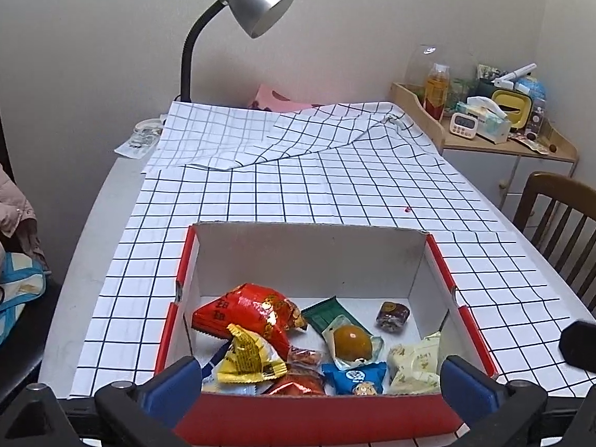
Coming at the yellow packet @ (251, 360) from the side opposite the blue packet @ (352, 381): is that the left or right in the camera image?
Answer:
Left
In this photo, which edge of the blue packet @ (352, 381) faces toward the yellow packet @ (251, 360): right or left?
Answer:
Left
